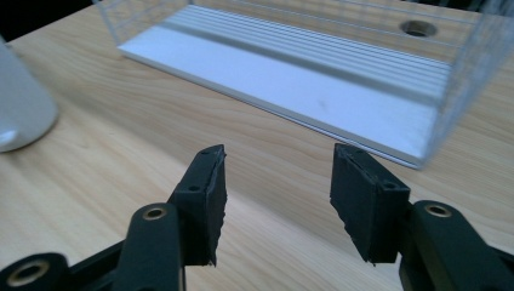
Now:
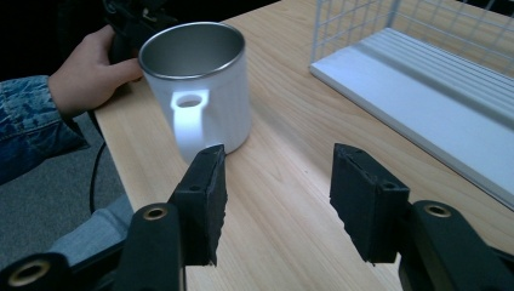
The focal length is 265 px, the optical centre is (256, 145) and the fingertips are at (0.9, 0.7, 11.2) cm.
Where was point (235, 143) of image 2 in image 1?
[39, 130]
